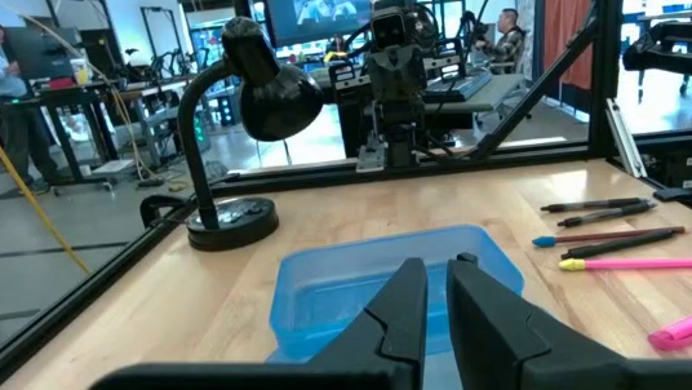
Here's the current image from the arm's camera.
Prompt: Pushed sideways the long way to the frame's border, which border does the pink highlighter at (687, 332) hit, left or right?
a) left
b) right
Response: a

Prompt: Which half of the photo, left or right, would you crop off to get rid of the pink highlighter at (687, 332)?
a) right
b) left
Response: a

